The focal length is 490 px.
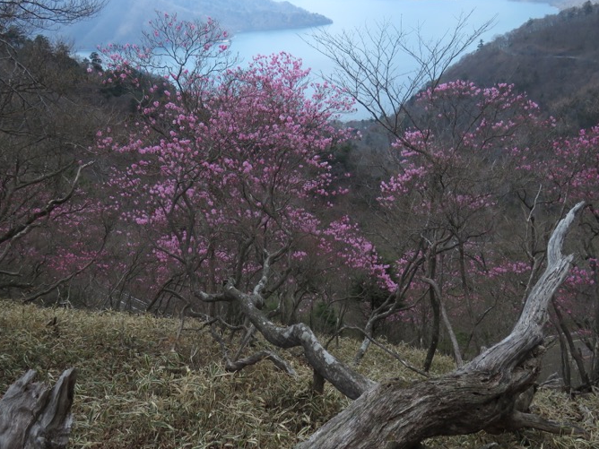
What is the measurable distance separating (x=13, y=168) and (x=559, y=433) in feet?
22.7

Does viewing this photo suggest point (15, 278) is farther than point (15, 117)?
Yes

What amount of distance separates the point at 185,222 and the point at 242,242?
1.78m

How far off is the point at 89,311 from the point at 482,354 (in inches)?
220

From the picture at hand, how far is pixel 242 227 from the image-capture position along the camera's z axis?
7.33 metres

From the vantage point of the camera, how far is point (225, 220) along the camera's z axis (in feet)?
25.7

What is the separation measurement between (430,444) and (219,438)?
1130mm

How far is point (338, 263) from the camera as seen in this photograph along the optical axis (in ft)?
35.5

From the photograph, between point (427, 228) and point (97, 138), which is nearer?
point (427, 228)

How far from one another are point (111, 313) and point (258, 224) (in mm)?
2294

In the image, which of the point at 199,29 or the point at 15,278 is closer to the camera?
the point at 199,29

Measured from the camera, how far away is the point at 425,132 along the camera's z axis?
6.79m

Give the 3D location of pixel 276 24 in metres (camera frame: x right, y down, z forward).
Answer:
(-0.77, -6.80, 16.52)

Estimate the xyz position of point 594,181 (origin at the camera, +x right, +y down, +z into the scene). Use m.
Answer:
(4.97, -0.73, 8.14)

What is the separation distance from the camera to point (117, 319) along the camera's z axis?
5297 mm

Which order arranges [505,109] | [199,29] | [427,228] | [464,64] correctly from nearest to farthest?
1. [427,228]
2. [199,29]
3. [505,109]
4. [464,64]

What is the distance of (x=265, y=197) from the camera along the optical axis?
796cm

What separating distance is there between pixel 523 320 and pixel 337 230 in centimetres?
851

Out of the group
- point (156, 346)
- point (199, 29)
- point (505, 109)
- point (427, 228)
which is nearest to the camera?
point (156, 346)

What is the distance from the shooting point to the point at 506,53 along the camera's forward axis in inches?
625

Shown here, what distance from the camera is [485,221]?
28.2 ft

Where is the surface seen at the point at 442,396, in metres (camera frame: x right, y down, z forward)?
(0.65, 0.78, 2.24)

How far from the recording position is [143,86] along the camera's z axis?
11084mm
